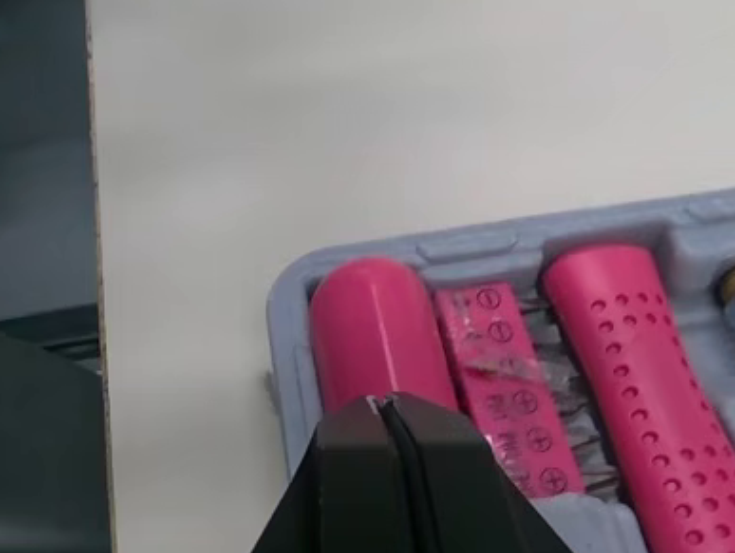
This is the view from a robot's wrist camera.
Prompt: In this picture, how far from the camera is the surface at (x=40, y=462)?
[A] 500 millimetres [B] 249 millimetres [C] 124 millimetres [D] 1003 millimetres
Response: B

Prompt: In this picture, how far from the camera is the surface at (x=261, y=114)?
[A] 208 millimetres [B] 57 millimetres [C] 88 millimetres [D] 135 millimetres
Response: A

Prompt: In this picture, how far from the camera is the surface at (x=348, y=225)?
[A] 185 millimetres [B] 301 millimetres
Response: A

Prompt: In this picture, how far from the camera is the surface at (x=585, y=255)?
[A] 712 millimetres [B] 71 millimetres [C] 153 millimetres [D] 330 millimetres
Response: C

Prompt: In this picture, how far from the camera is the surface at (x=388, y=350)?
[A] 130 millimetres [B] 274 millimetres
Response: A

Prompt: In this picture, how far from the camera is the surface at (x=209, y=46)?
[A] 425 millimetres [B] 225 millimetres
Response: B

